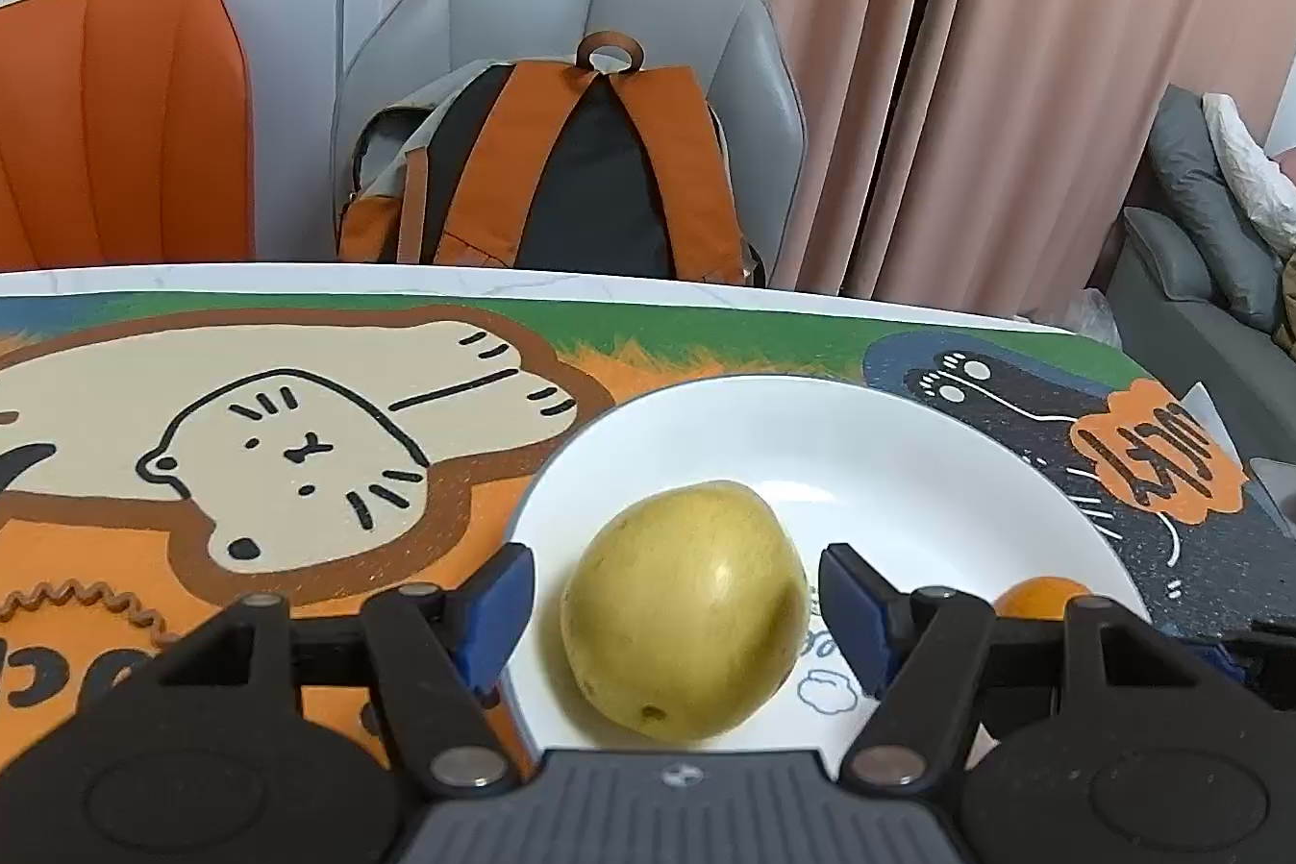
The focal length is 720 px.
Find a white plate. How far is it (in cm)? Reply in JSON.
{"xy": [865, 468], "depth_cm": 26.2}
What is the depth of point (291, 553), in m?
0.211
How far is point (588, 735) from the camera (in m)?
0.154
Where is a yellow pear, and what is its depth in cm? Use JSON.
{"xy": [684, 611], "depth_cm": 15.0}
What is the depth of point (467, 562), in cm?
22.5
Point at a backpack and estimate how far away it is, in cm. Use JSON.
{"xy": [544, 164], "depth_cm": 58.3}
